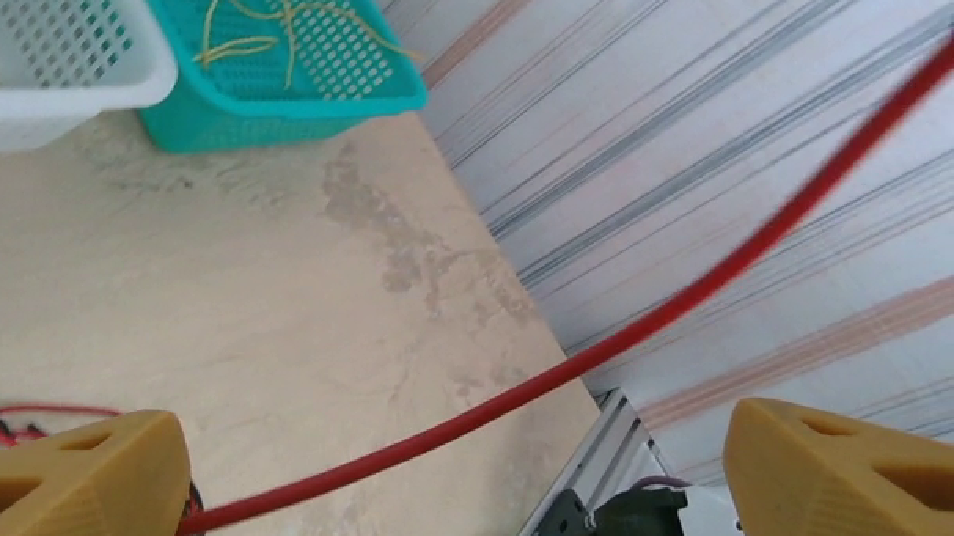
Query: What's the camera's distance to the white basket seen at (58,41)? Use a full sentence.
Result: The image puts the white basket seen at (58,41) at a depth of 0.391 m.
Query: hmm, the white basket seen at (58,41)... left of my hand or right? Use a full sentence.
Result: Compared with the jaws, the white basket seen at (58,41) is off to the left.
